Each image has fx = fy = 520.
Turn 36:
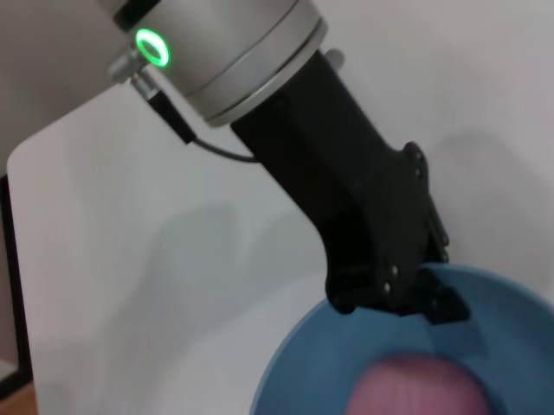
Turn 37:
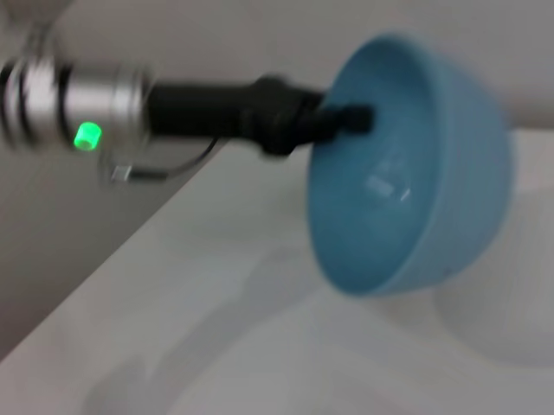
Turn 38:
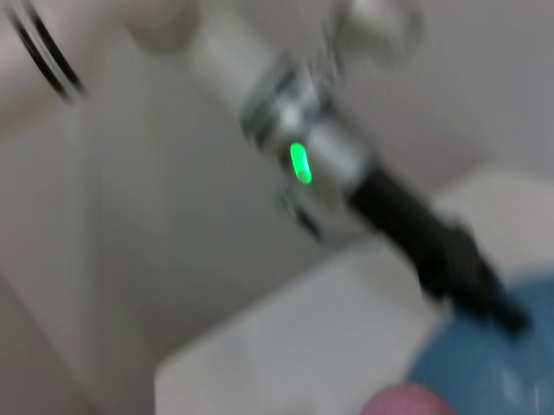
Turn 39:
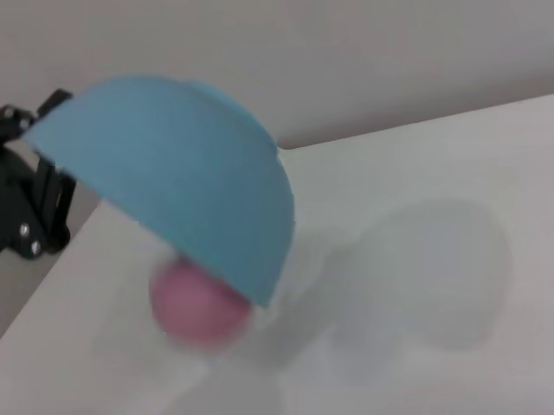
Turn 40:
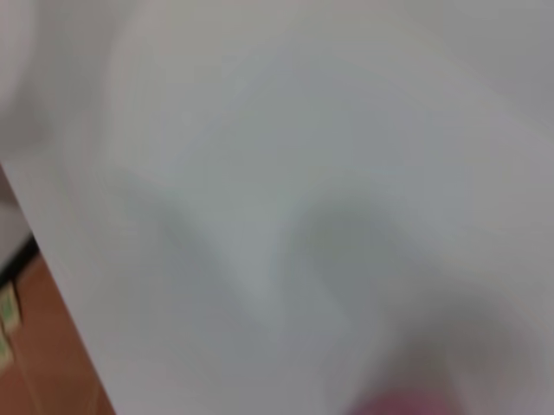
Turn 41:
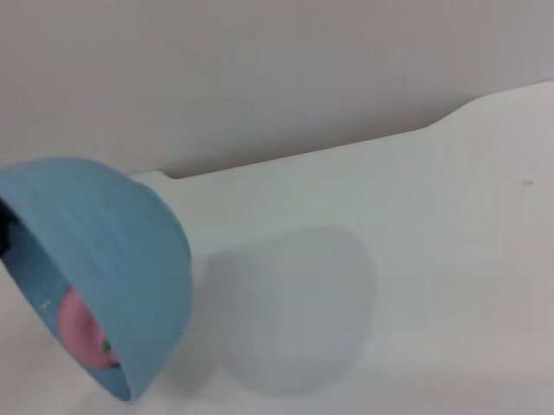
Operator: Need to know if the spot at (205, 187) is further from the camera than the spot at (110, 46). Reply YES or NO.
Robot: YES.
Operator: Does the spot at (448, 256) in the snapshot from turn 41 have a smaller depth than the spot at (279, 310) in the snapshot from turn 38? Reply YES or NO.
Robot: YES.
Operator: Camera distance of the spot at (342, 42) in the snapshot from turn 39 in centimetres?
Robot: 48.2 cm.
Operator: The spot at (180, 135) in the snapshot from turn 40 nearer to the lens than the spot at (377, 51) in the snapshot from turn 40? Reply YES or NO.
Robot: NO.
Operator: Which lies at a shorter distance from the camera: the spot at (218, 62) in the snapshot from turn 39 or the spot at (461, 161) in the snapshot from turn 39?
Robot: The spot at (461, 161) in the snapshot from turn 39.
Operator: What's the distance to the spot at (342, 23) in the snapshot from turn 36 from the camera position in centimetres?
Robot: 52.9 cm.
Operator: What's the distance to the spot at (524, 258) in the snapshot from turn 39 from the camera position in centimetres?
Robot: 32.5 cm.
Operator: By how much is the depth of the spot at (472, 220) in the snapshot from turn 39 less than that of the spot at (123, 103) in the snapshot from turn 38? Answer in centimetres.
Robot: 57.9 cm.
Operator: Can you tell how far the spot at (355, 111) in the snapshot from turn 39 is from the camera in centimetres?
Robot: 55.0 cm.
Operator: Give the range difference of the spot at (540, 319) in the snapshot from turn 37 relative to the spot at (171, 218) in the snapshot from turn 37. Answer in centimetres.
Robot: -38.5 cm.
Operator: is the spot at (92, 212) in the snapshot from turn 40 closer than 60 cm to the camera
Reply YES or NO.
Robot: YES.
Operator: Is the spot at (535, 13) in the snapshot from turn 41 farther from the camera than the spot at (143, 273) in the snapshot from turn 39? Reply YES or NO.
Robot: NO.
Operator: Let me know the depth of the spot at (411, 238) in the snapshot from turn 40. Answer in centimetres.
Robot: 21.4 cm.
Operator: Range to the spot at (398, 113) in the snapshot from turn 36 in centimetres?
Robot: 43.6 cm.
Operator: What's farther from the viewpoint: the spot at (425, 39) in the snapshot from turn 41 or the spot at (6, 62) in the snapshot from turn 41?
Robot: The spot at (6, 62) in the snapshot from turn 41.
